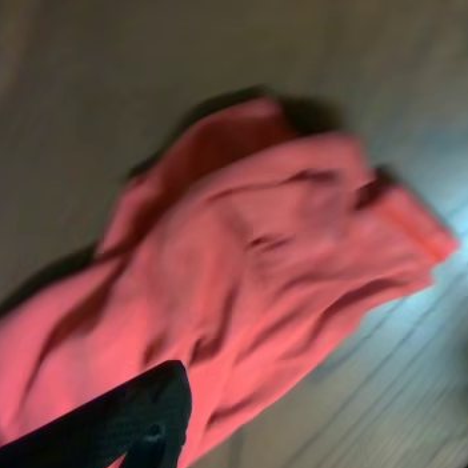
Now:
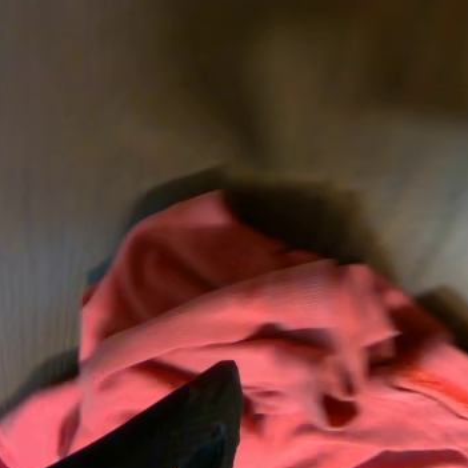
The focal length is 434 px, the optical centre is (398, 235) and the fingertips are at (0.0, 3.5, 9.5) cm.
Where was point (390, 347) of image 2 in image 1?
[366, 193]
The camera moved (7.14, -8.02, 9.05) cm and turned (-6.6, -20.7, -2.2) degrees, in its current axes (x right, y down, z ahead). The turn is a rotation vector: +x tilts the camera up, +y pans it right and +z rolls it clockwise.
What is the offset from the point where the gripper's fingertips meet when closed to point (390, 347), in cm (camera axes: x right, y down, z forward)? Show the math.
Match in image 1: (366, 193)
Lens distortion: small
Without the rotation = (366, 193) rotated by (6.6, 20.7, 2.2) degrees = (530, 140)
Parallax in y = 140 - 347 = -207 px
Pixels from centre = 140 - 235 = -95 px
Depth = (focal length * move down - pixels from centre * move ahead) / parallax = (434 * (-8.02) - (-95) * 9.05) / (-207) = (-3480.68 - (-859.75)) / (-207) = -2620.93 / (-207) = 12.7 cm
Right of the camera = (x - centre x) * depth / focal length = (390 - 398) * 12.7 / 434 = -0.2 cm
Down from the camera = (y - centre y) * depth / focal length = (347 - 235) * 12.7 / 434 = 3.3 cm
From the fingertips = (right, down, depth) - fingertips = (-0.2, 3.3, 12.7) - (0.0, 3.5, 9.5) = (-0.2, -0.2, 3.2) cm
If I closed now, would that point be between the fingertips? no
